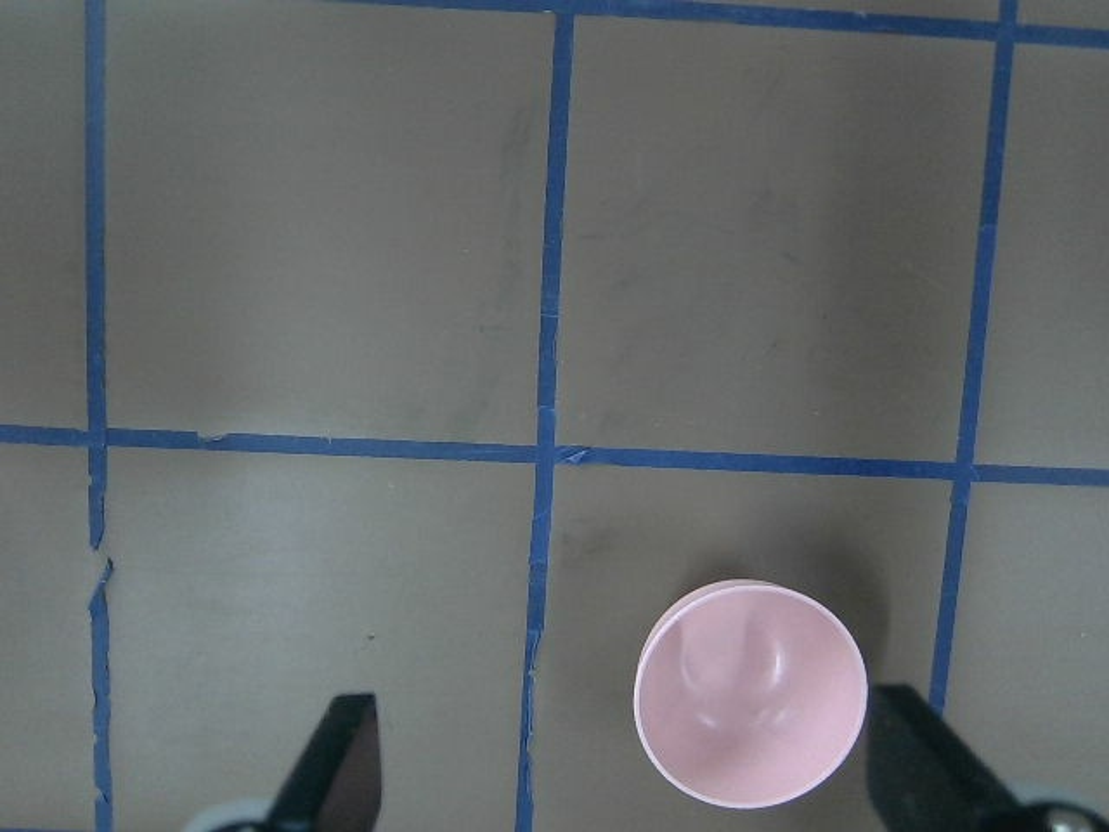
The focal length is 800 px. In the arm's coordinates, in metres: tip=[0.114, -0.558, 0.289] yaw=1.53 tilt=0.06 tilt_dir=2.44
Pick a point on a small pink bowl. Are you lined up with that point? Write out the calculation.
Small pink bowl: pixel (752, 675)
Where the gripper would land: (564, 494)
Error right in the picture ~ 0.105 m
Error up in the picture ~ -0.108 m
Picture right, in the arm's axes = (cos(yaw), sin(yaw)) = (cos(1.53), sin(1.53)) = (0.041, 0.999)
Picture up, in the arm's axes = (-sin(yaw), cos(yaw)) = (-0.999, 0.041)
Move = error right * picture right + error up * picture up = 0.105 * (0.041, 0.999) + (-0.108) * (-0.999, 0.041) = (0.112, 0.100) m
Goal = tip + move = (0.114, -0.558) + (0.112, 0.100) = (0.226, -0.458) m
Length of the move = sqrt(0.112**2 + 0.100**2) = 0.150 m
Lined up (within 0.02 m)? 0.150 >= 0.02, so no
